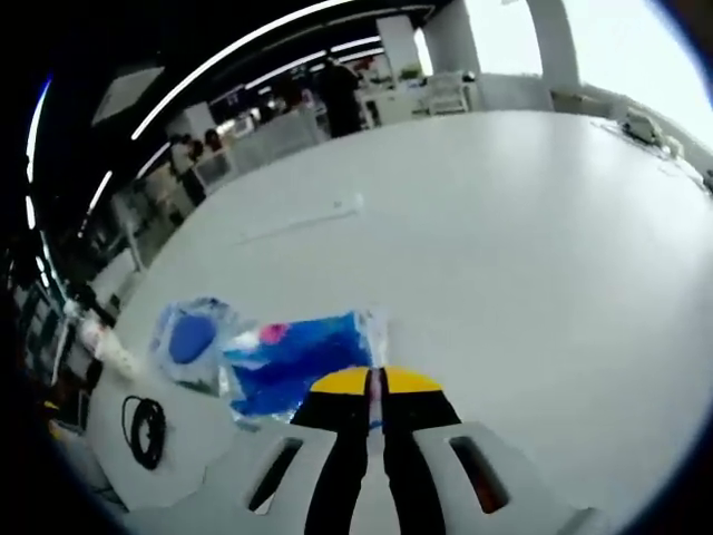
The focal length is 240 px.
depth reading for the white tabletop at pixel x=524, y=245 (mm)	211
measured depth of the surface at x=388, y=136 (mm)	638
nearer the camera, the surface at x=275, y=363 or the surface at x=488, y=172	surface at x=275, y=363
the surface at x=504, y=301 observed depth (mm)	176
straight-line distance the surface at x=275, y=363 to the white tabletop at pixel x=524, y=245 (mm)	256
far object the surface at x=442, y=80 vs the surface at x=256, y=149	surface at x=442, y=80
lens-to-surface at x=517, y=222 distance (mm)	239
